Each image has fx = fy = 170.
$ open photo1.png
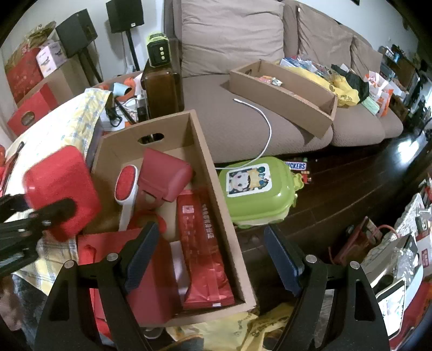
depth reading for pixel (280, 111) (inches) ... 18.8
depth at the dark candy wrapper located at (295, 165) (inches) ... 34.4
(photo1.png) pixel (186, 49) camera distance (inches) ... 22.1
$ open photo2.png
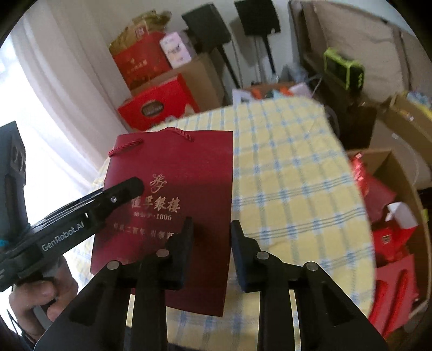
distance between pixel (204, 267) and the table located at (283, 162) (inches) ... 6.8
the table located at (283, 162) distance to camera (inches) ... 8.5
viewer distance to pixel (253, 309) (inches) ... 4.7
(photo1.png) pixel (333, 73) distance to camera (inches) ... 20.1
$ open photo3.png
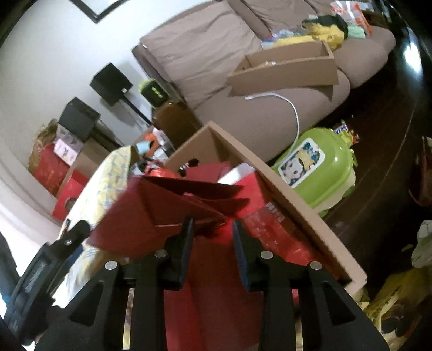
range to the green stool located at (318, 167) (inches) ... 14.0
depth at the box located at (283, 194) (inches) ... 6.4
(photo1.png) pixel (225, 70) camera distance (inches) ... 24.6
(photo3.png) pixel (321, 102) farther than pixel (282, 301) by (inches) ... 13.5
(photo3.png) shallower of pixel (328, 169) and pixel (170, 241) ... pixel (170, 241)
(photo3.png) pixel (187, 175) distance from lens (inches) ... 14.5
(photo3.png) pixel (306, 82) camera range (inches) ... 14.9
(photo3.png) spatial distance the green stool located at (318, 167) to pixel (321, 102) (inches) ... 8.6
